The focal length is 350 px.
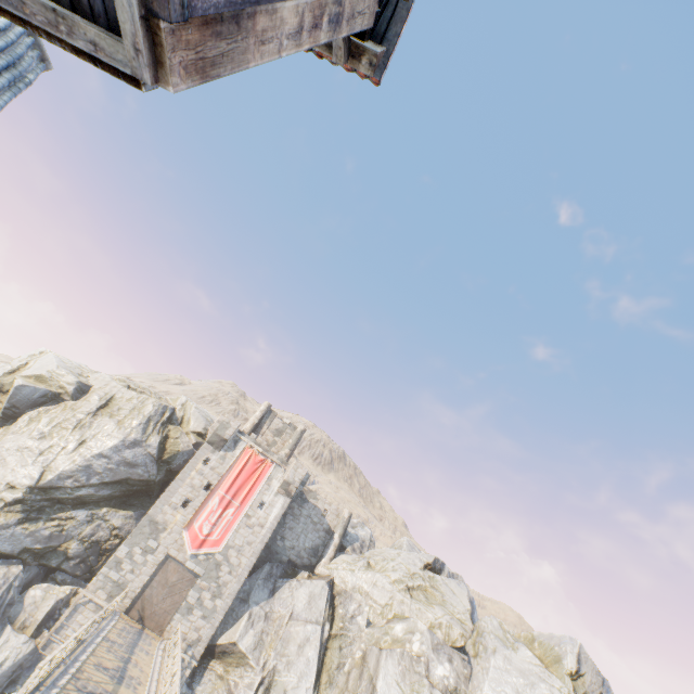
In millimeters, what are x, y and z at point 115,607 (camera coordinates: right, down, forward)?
(-15470, 17427, 23188)

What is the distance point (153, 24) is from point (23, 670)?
33.1 meters

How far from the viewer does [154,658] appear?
61.9 ft

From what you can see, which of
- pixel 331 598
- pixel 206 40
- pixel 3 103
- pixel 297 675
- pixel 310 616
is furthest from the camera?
pixel 331 598

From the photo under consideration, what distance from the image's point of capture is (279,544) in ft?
103

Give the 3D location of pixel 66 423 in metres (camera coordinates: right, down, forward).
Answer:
(-22.63, 6.17, 28.02)

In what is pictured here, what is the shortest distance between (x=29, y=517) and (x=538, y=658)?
117 ft

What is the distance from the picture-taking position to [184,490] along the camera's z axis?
2791cm

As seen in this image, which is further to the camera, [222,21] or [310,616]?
[310,616]

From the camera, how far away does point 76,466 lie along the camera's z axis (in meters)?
25.5

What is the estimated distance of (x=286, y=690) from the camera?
23156mm

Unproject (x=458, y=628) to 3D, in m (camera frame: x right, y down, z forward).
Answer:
(8.47, 21.44, 26.44)

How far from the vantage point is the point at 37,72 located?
20.1 ft

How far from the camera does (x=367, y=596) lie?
29203mm

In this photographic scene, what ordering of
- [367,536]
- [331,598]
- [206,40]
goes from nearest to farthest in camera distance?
[206,40], [331,598], [367,536]

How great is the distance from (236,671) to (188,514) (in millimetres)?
10950

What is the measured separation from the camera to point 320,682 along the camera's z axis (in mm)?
24078

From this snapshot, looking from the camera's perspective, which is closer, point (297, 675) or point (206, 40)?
point (206, 40)

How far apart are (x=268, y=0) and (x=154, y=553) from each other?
32.0 metres

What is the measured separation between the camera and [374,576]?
98.3 ft

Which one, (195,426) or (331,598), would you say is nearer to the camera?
(331,598)

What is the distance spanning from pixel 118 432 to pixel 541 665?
34.4m

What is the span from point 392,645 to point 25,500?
2749 centimetres
